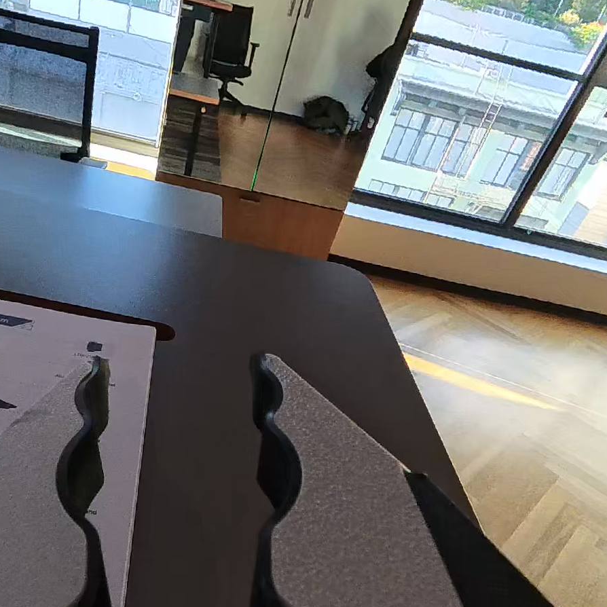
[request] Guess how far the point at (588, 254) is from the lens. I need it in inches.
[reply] 158.6 in
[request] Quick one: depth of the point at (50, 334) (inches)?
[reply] 10.9 in
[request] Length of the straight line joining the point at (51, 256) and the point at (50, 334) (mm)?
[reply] 99 mm
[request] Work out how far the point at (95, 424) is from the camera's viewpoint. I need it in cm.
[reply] 11.6 cm
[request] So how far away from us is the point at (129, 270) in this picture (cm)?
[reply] 37.4 cm
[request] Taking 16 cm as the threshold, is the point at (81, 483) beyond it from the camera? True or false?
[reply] false
